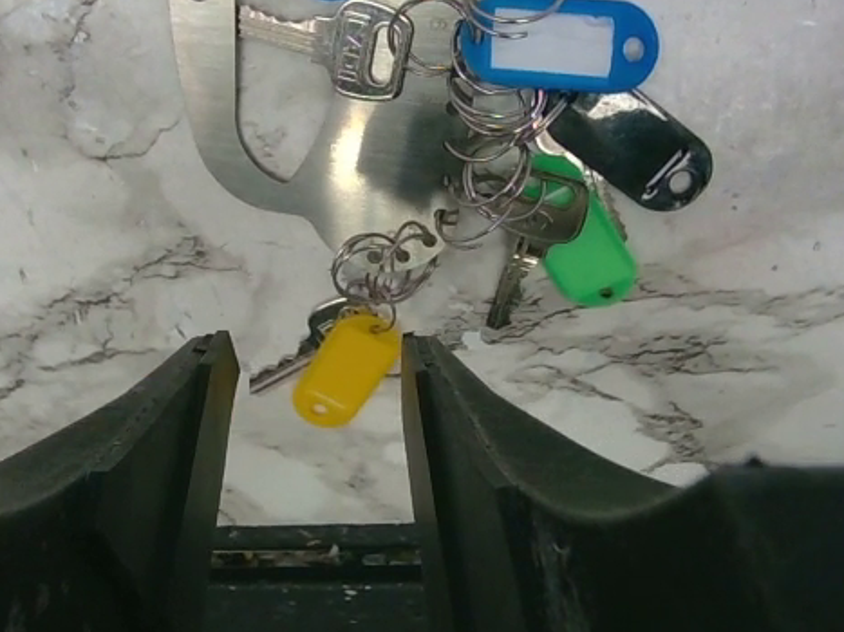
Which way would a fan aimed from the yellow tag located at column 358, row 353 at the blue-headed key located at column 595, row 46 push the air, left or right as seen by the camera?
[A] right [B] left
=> A
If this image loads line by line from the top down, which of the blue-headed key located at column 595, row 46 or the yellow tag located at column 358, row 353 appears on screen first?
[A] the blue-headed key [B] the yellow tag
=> A
